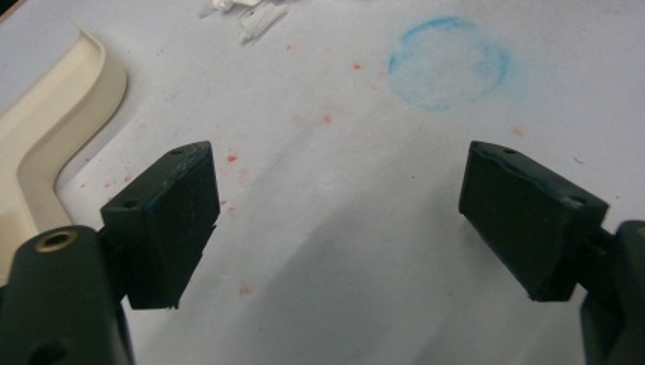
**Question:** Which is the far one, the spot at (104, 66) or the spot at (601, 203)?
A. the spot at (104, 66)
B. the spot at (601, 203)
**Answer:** A

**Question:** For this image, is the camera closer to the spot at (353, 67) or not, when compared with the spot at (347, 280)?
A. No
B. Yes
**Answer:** A

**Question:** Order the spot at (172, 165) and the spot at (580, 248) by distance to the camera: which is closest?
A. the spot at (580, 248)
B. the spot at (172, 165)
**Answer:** A

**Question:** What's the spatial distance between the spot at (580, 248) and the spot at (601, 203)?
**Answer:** 1.0 cm.

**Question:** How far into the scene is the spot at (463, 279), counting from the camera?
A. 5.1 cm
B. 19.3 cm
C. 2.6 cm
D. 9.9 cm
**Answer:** D

